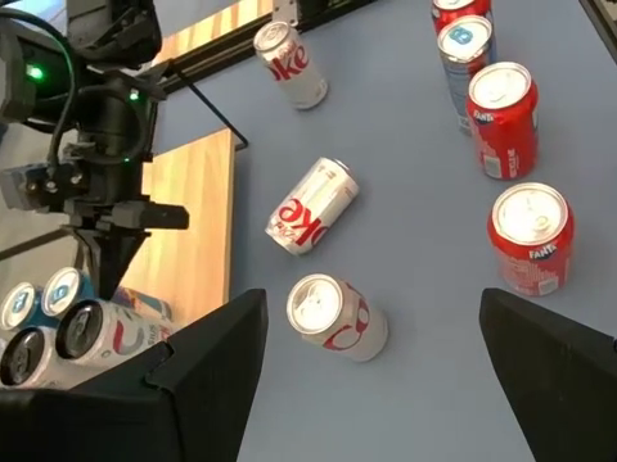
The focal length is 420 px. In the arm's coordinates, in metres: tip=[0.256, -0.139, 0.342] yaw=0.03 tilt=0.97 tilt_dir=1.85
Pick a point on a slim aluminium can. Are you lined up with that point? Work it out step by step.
Slim aluminium can: at (104, 334)
Going straight down, the gripper lands at: (473, 443)
Offset right in the picture ≈ -0.281 m
Offset up in the picture ≈ 0.079 m
Picture right, in the arm's axes = (cos(yaw), sin(yaw)) = (cos(0.03), sin(0.03)) = (1.000, 0.030)
Picture up, in the arm's axes = (-sin(yaw), cos(yaw)) = (-0.030, 1.000)
Move = offset right × picture right + offset up × picture up = -0.281 × (1.000, 0.030) + 0.079 × (-0.030, 1.000) = (-0.283, 0.071) m
Target = tip + move = (0.256, -0.139) + (-0.283, 0.071) = (-0.027, -0.068) m
Length of the move = √((-0.283)² + 0.071²) = 0.292 m
Lined up (within 0.02 m)? 0.292 ≥ 0.02, so no
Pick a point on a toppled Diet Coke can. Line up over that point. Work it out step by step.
Toppled Diet Coke can: at (315, 203)
Going straight down, the gripper lands at: (473, 443)
Offset right in the picture ≈ -0.129 m
Offset up in the picture ≈ 0.254 m
Picture right, in the arm's axes = (cos(yaw), sin(yaw)) = (cos(0.03), sin(0.03)) = (1.000, 0.030)
Picture up, in the arm's axes = (-sin(yaw), cos(yaw)) = (-0.030, 1.000)
Move = offset right × picture right + offset up × picture up = -0.129 × (1.000, 0.030) + 0.254 × (-0.030, 1.000) = (-0.137, 0.250) m
Target = tip + move = (0.256, -0.139) + (-0.137, 0.250) = (0.119, 0.111) m
Length of the move = √((-0.137)² + 0.250²) = 0.285 m
Lined up before moving (within 0.02 m)? 0.285 ≥ 0.02, so no
